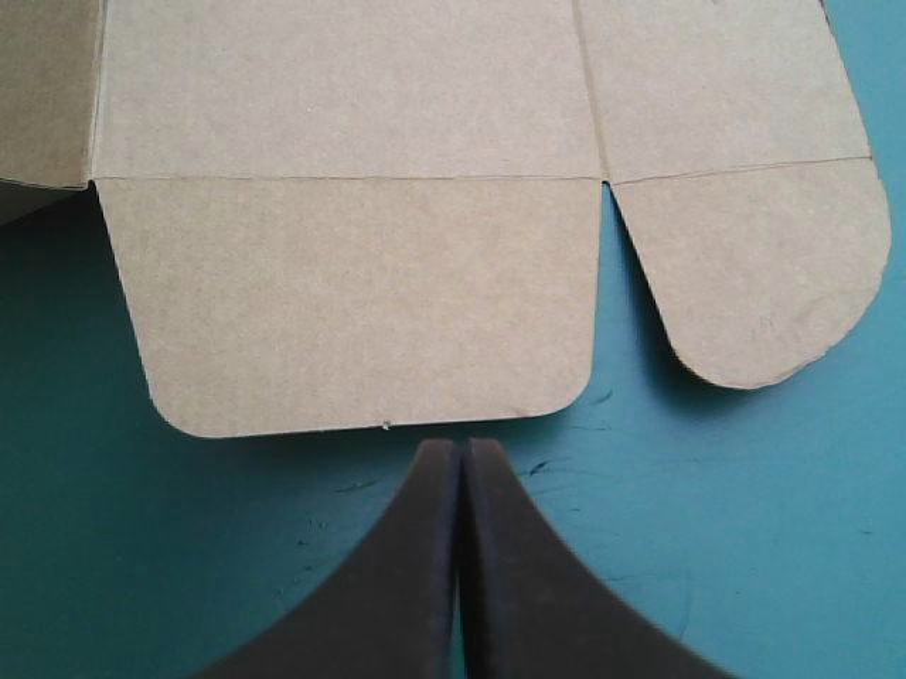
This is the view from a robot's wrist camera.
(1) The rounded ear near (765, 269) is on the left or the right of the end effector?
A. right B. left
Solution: A
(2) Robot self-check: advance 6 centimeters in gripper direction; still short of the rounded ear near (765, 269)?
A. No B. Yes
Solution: B
